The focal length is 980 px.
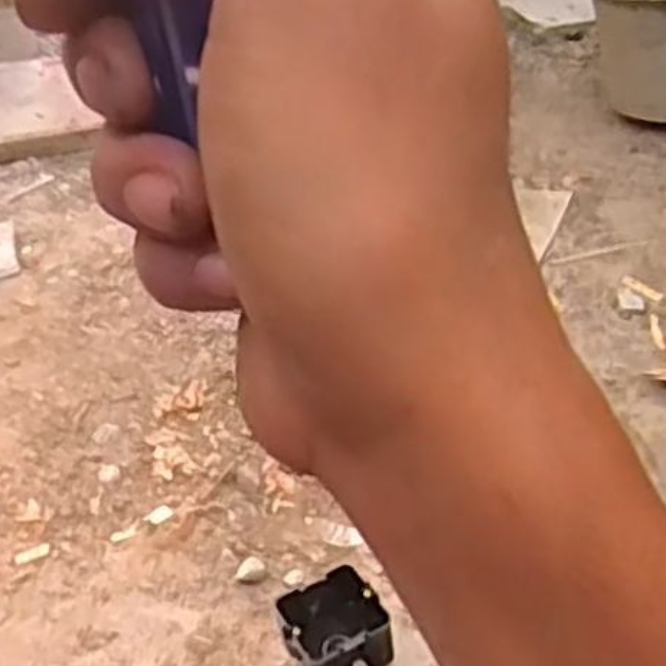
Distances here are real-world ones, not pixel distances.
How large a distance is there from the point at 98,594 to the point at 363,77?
811 mm

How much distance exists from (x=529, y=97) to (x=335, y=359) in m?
1.57

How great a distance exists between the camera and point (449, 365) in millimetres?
138

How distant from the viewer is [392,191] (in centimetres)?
13.4

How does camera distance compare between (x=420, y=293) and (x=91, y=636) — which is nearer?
(x=420, y=293)

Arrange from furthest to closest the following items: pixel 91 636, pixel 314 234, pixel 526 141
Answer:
pixel 526 141, pixel 91 636, pixel 314 234

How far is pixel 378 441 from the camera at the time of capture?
146 millimetres

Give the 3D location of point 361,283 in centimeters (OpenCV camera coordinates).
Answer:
(0.4, -0.7, 13.5)

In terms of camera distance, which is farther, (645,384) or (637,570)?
(645,384)

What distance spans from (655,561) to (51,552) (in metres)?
0.85

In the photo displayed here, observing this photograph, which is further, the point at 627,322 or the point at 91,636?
the point at 627,322

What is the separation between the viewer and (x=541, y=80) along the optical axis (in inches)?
63.47

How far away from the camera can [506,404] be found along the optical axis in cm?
13.9

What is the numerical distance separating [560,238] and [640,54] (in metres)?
0.32

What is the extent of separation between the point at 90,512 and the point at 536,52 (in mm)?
1126

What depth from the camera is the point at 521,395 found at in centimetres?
14.0

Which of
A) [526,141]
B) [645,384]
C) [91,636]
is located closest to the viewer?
[91,636]

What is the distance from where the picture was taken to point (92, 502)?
0.96m

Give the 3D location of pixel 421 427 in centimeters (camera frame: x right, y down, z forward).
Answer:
(1.3, 1.4, 14.1)

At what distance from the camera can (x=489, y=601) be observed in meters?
0.15

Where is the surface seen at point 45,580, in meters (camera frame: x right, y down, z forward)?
(-0.259, 0.223, 0.891)

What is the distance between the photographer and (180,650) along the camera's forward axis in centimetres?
81.7
